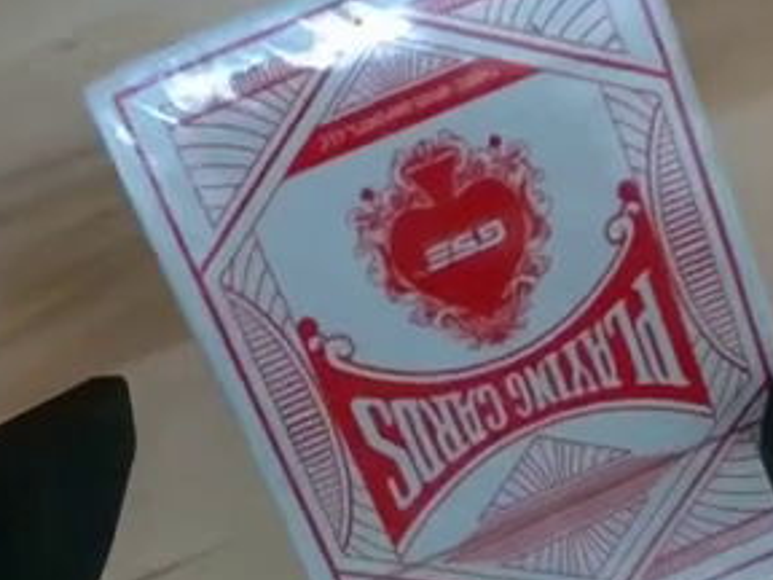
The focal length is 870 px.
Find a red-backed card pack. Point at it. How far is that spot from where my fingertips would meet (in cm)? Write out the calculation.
Where the fingertips would meet: at (459, 423), depth ≈ 11.0 cm
Red-backed card pack: at (452, 291), depth ≈ 11.9 cm
Forward = object depth − fingertip depth = 11.9 − 11.0 = 0.9 cm
Right of the fingertips ≈ 0.0 cm
Down from the fingertips ≈ -1.6 cm
Total distance = √(forward² + right² + down²) = √(0.9² + 0.0² + (-1.6)²) = 1.8 cm
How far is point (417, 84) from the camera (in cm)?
11.4
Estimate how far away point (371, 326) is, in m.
0.120
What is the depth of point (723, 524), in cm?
12.8
